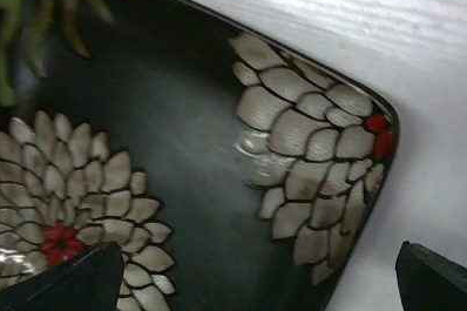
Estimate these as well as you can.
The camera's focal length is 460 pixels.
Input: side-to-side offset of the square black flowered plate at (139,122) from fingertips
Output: left: 5.4 centimeters
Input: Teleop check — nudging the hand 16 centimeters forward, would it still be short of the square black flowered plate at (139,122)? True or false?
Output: false
